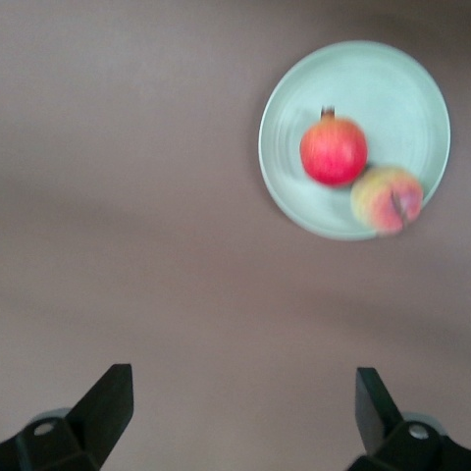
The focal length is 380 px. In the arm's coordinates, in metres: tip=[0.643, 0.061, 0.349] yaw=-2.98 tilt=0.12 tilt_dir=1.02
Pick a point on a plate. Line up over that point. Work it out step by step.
Plate: at (375, 85)
Where the gripper would land: (281, 228)
Offset right in the picture ≈ 0.113 m
Offset up in the picture ≈ 0.176 m
Picture right, in the arm's axes = (cos(yaw), sin(yaw)) = (cos(-2.98), sin(-2.98)) = (-0.987, -0.161)
Picture up, in the arm's axes = (-sin(yaw), cos(yaw)) = (0.161, -0.987)
Move = offset right × picture right + offset up × picture up = 0.113 × (-0.987, -0.161) + 0.176 × (0.161, -0.987) = (-0.083, -0.192) m
Goal = tip + move = (0.643, 0.061) + (-0.083, -0.192) = (0.560, -0.131) m
Length of the move = √((-0.083)² + (-0.192)²) = 0.209 m
Lined up before moving (within 0.02 m)? 0.209 ≥ 0.02, so no
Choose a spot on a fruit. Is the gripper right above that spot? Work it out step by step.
Fruit: at (334, 147)
Where the gripper would land: (281, 228)
Offset right in the picture ≈ 0.060 m
Offset up in the picture ≈ 0.103 m
Picture right, in the arm's axes = (cos(yaw), sin(yaw)) = (cos(-2.98), sin(-2.98)) = (-0.987, -0.161)
Picture up, in the arm's axes = (-sin(yaw), cos(yaw)) = (0.161, -0.987)
Move = offset right × picture right + offset up × picture up = 0.060 × (-0.987, -0.161) + 0.103 × (0.161, -0.987) = (-0.043, -0.111) m
Goal = tip + move = (0.643, 0.061) + (-0.043, -0.111) = (0.600, -0.050) m
Length of the move = √((-0.043)² + (-0.111)²) = 0.119 m
Lined up (within 0.02 m)? 0.119 ≥ 0.02, so no
